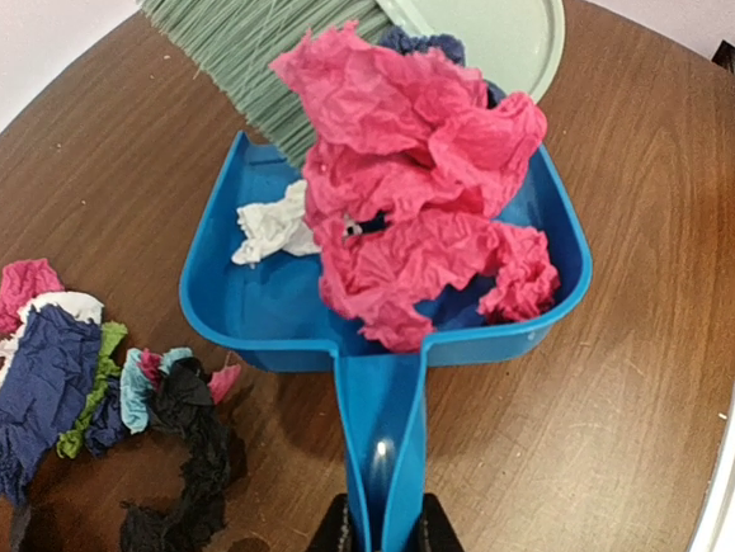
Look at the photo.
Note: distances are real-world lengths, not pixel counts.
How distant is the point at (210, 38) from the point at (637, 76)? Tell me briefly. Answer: The distance is about 0.379 metres.
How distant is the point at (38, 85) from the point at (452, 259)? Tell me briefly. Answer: The distance is about 0.556 metres.
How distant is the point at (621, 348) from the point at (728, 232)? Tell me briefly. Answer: The distance is about 0.148 metres.
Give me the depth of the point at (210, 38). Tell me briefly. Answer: 0.125 metres or so.
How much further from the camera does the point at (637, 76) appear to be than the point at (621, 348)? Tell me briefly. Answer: Roughly 0.110 metres.
